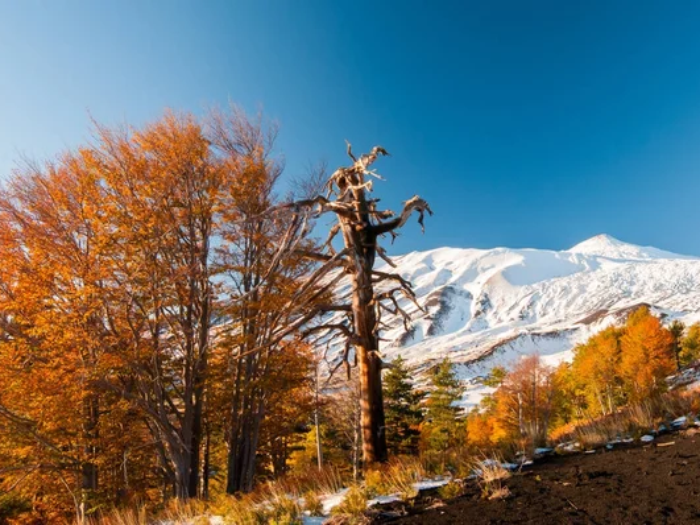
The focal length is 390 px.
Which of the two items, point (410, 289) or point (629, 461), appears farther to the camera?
point (410, 289)

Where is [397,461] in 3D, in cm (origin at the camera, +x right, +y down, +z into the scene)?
(74, 315, 621)

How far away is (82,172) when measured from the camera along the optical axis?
355 inches

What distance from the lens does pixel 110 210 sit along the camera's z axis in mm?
8405

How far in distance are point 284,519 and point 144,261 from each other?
6.47 metres

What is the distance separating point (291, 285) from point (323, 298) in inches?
56.3

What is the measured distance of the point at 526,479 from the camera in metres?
4.71

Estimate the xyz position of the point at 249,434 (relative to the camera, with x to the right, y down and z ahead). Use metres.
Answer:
(-3.26, 5.57, 12.51)

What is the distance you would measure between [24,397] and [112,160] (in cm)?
641

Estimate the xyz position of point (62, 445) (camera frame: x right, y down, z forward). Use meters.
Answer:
(-8.70, 5.52, 11.50)

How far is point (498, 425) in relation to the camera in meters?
42.6

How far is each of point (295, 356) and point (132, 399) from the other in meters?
4.36

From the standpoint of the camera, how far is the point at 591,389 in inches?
1769

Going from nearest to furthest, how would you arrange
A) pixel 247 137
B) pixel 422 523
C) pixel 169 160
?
1. pixel 422 523
2. pixel 169 160
3. pixel 247 137

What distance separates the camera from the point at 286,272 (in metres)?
11.1

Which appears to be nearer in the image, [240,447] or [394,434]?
[240,447]

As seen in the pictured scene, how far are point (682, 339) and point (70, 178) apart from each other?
3131 inches

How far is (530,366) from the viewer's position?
134 feet

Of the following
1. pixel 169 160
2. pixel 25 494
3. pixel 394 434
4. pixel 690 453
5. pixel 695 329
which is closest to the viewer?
pixel 690 453

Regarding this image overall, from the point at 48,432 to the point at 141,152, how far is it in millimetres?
8052

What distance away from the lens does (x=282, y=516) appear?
162 inches

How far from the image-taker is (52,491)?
1357 cm

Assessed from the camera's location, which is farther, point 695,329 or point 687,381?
point 695,329
